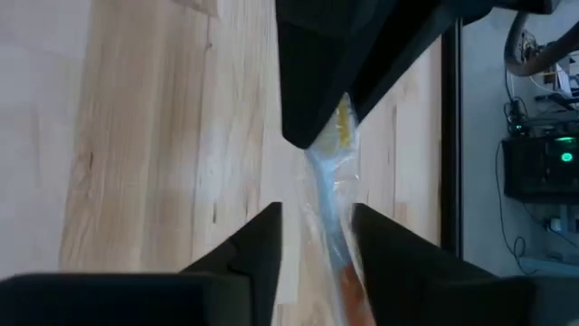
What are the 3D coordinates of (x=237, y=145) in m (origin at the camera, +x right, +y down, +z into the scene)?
(-0.042, -0.015, 0.238)

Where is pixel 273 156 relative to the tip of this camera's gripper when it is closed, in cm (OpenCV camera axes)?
(-2.4, -2.5, 14.6)

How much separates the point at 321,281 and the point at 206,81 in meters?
0.205

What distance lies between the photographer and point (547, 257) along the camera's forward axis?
8.379 ft

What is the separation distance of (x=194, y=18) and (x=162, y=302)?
23.5 cm

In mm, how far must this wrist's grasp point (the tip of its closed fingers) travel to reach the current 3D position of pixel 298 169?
160

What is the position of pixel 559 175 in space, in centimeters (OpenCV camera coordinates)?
(193.7, 8.2, 208.9)

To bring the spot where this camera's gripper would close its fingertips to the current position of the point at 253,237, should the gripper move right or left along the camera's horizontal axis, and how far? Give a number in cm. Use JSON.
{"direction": "left", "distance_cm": 2.0}

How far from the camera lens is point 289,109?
0.096 meters

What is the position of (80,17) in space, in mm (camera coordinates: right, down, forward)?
(-132, -92, 184)

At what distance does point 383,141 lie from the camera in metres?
0.332

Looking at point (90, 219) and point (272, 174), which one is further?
point (272, 174)

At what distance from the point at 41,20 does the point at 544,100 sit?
12.053 ft

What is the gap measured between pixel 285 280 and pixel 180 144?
145 millimetres

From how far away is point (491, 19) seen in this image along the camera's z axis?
2.352 meters

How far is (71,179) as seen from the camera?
178mm

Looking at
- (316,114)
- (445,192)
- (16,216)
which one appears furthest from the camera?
(445,192)

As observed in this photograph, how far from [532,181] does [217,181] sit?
274.6 centimetres

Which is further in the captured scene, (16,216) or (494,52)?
(494,52)

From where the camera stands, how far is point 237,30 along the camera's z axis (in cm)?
24.2

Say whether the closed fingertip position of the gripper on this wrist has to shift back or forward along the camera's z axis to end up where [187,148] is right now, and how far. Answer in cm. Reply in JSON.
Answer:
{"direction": "forward", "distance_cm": 10.7}

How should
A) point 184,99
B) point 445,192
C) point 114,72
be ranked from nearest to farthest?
1. point 114,72
2. point 184,99
3. point 445,192

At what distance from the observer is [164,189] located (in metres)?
0.207

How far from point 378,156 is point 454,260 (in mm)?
272

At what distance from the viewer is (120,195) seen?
0.192 meters

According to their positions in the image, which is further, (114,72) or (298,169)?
(298,169)

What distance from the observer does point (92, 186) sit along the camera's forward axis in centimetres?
18.4
